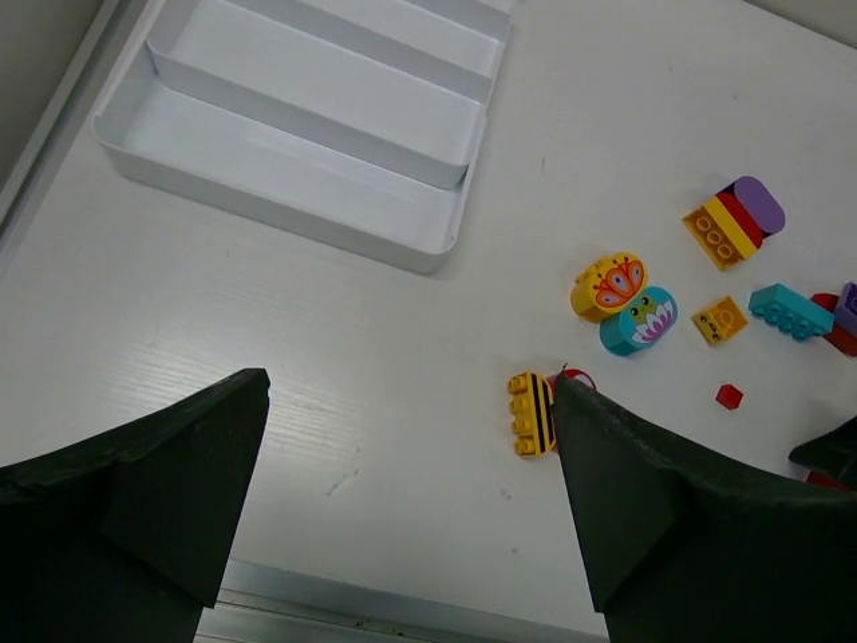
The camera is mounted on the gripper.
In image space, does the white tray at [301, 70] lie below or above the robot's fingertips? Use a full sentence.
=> The white tray at [301, 70] appears above the robot's fingertips in the image.
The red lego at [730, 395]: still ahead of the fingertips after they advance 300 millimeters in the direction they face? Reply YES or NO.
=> NO
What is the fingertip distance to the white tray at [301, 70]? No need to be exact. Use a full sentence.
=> The distance from the fingertips to the white tray at [301, 70] is 396 millimeters.
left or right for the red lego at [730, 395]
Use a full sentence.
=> To reach the red lego at [730, 395], the hand has to go right.
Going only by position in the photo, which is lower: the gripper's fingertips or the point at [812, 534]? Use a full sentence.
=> The point at [812, 534] is lower in the photo.
